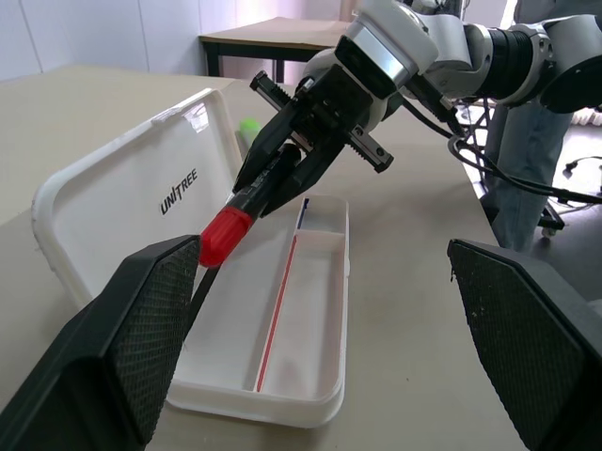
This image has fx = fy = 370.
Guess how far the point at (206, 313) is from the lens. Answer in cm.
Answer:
21.0 centimetres.
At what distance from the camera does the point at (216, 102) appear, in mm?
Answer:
242 millimetres.
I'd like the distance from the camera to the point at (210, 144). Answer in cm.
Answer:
23.8 centimetres.
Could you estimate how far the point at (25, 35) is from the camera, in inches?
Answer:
28.8 inches.
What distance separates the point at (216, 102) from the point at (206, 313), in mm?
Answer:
135 millimetres.
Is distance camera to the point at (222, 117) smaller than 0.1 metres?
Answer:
No.
